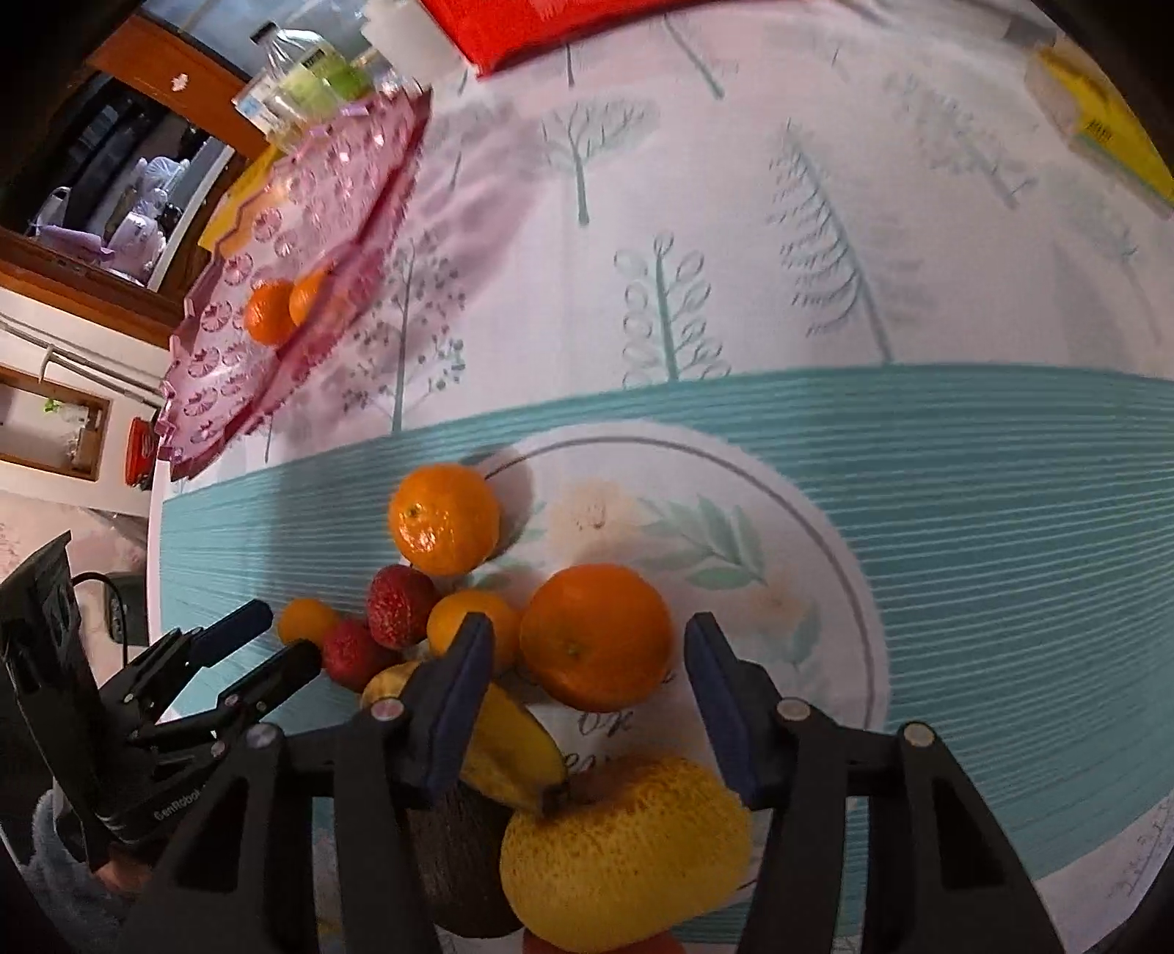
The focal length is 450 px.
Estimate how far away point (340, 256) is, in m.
0.129
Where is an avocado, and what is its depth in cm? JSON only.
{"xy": [458, 836], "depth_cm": 11.4}
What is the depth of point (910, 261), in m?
0.125
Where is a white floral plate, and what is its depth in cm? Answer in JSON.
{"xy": [715, 528], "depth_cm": 14.2}
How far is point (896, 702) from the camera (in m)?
0.112
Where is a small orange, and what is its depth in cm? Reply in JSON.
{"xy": [596, 627], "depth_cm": 10.5}
